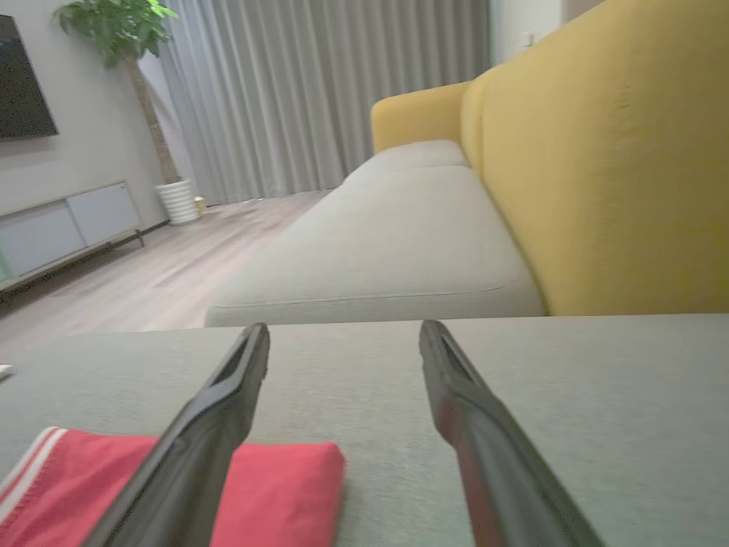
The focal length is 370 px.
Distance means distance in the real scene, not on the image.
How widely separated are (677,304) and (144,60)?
4322mm

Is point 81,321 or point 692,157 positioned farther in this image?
point 81,321

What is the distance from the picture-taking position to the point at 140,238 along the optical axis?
277.4cm

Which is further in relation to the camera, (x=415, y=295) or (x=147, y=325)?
(x=147, y=325)

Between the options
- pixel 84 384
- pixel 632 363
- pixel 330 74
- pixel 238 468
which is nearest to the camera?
pixel 238 468

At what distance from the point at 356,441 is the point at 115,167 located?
3567 mm

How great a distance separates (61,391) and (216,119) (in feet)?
13.24

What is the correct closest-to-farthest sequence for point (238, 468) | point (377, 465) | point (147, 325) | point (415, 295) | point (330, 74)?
1. point (238, 468)
2. point (377, 465)
3. point (415, 295)
4. point (147, 325)
5. point (330, 74)

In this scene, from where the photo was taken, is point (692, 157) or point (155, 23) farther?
point (155, 23)

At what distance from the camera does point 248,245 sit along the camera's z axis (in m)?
2.30

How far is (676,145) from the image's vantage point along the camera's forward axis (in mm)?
385

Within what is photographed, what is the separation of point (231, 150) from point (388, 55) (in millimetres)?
1786

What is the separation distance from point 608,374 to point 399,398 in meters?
0.15

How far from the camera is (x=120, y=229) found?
2.57 meters

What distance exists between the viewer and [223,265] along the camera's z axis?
2.01 meters

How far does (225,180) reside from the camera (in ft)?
13.30

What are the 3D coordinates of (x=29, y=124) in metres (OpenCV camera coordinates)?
(-2.150, -0.963, 2.271)

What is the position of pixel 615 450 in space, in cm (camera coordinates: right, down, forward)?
(14.3, 10.1, 21.2)

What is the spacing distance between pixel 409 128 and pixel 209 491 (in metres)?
2.88

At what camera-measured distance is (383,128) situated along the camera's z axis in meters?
2.77

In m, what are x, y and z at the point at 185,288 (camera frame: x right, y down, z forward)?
(-0.864, 0.070, 1.751)

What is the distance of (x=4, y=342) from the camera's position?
1.50 meters

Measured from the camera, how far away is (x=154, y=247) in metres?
2.70
